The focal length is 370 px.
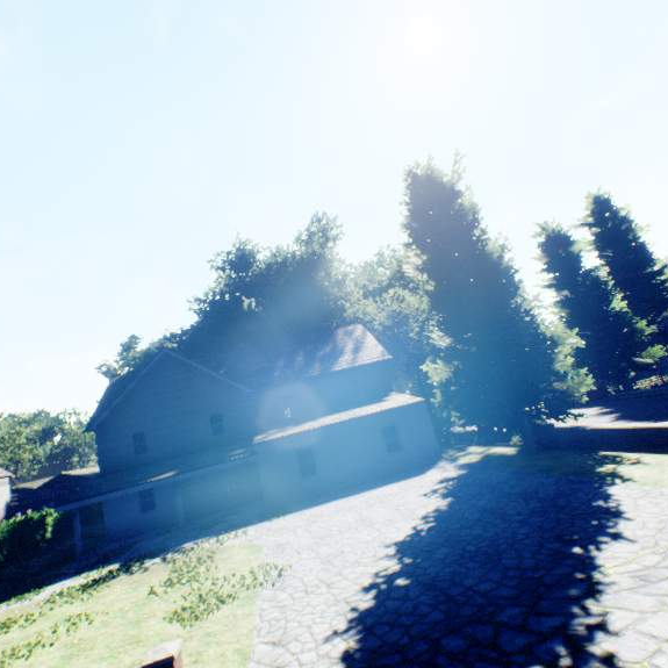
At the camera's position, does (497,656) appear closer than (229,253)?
Yes

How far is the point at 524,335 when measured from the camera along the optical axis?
16.3m

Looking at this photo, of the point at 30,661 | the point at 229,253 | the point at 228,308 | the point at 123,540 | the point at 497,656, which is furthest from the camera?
the point at 229,253

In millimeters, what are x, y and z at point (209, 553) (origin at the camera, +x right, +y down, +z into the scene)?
(-4668, 8204, 13715)

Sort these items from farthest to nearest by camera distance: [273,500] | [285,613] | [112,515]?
[112,515], [273,500], [285,613]

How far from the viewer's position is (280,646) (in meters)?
6.51

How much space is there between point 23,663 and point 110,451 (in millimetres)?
16913

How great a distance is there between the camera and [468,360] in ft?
60.3

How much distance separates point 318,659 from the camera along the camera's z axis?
590cm

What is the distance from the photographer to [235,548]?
44.3 ft

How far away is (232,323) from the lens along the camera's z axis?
137 ft

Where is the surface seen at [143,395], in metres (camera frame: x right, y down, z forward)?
(-12.94, 4.18, 24.68)

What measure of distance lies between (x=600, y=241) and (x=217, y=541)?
6097cm

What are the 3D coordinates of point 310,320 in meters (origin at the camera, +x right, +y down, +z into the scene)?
(-2.50, -1.42, 38.56)

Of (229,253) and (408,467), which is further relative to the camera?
(229,253)

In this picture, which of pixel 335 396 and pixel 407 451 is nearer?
pixel 407 451

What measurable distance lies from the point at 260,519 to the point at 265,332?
2058 centimetres

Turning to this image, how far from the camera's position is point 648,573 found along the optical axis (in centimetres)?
607

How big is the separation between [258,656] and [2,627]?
10.5 meters

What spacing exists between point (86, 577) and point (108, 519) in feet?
29.8

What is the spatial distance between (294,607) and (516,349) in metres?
13.8

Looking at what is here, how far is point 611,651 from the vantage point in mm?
4615

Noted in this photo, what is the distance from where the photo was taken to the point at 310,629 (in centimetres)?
684
